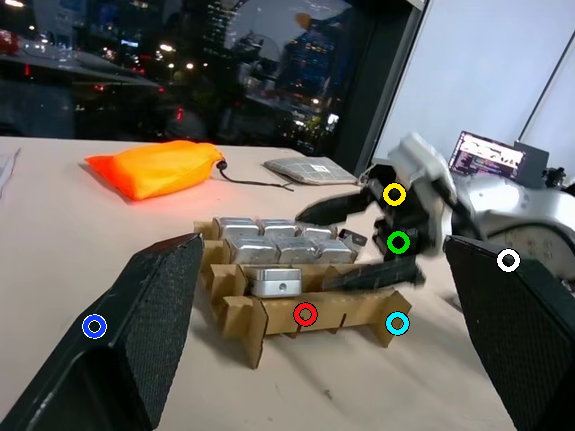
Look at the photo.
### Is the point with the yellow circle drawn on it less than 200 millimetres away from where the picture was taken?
nope

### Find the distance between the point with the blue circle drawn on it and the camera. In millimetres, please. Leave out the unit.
59

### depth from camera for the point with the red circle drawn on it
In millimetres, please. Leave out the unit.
297

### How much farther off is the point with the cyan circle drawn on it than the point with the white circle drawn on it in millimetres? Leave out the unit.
244

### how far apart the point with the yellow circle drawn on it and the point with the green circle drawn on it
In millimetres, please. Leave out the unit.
43

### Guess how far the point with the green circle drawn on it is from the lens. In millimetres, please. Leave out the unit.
306

